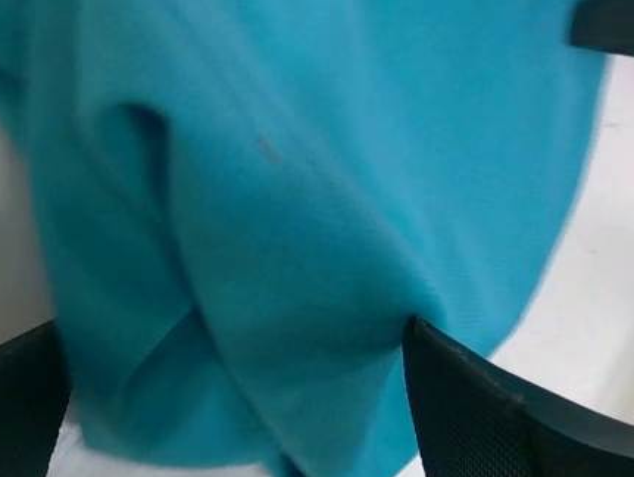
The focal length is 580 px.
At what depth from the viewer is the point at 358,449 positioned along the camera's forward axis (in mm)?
159

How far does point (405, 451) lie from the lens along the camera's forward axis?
180 mm

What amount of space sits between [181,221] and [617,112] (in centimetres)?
30.9

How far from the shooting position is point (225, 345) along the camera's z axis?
135 mm

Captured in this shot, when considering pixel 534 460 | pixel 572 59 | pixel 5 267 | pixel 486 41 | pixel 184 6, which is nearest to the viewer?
pixel 534 460

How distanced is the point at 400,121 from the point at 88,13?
88 millimetres

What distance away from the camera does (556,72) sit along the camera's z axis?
0.208 metres

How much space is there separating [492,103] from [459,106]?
1.6cm

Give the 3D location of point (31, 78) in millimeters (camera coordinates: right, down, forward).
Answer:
(-57, -32, 111)

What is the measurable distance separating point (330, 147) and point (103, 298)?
61mm

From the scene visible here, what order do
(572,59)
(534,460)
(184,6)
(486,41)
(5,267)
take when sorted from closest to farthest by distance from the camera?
(534,460)
(184,6)
(5,267)
(486,41)
(572,59)

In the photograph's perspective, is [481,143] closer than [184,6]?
No

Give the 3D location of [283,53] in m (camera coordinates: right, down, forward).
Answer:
(-0.007, -0.039, 0.124)

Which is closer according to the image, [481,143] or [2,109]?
[2,109]

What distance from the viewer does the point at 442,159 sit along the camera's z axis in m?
0.179

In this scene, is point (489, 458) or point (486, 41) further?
point (486, 41)

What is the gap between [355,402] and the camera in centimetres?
15.2

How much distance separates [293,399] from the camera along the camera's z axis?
0.146 metres

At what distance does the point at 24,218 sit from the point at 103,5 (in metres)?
0.057

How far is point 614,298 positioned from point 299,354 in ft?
1.043

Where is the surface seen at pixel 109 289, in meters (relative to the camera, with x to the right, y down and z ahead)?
(-0.046, 0.011, 0.124)

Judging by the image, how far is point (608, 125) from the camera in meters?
0.340

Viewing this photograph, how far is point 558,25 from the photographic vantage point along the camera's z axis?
20.3cm
